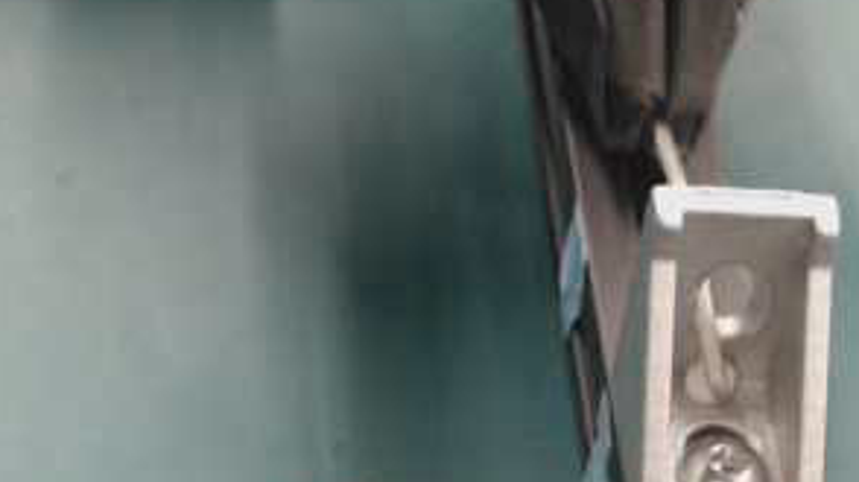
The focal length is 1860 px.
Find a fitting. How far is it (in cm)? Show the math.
Pixel: (746, 398)
Edges: (612, 375), (825, 385)
Span in pixels = sqrt((825 - 612)**2 + (385 - 375)**2) = 213 px
Physical span ~ 2.3 cm
Depth = focal length * physical span / span in pixels = 1860 * 2.3 / 213 = 20.1 cm
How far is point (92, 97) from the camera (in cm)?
27.3
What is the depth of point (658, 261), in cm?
18.4
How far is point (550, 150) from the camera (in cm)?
24.1
